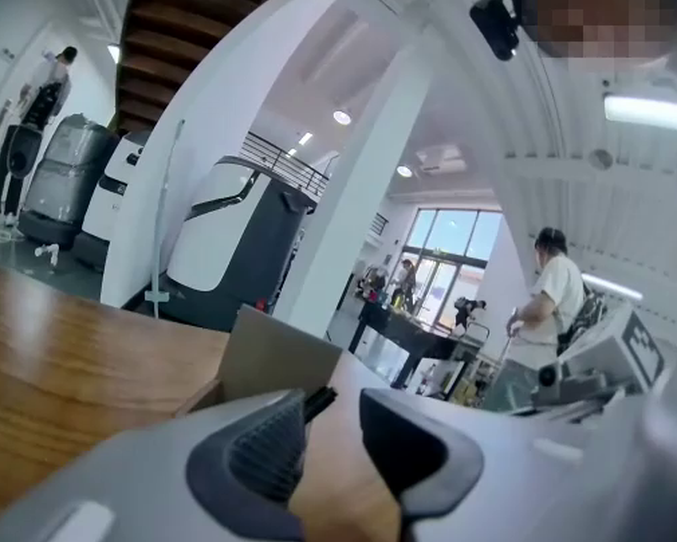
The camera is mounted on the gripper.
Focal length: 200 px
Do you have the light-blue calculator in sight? No
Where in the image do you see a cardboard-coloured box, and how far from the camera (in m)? (264, 354), 0.14 metres
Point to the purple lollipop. Not found
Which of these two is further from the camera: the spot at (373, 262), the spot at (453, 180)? The spot at (373, 262)
